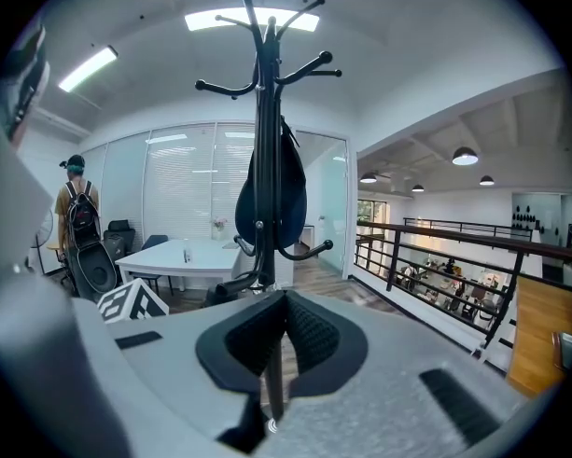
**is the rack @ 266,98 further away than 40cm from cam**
nope

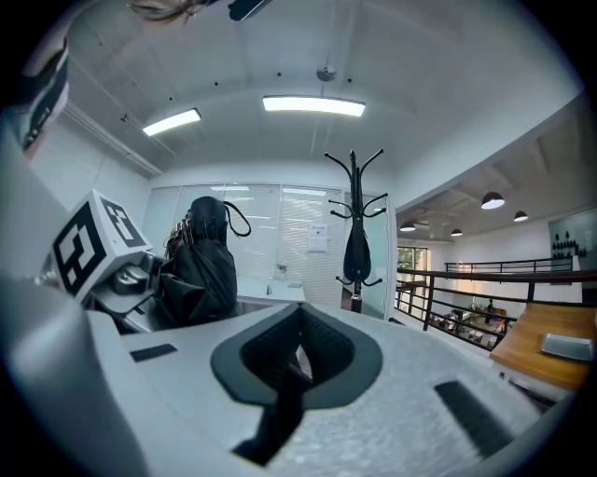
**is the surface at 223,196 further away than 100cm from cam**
yep

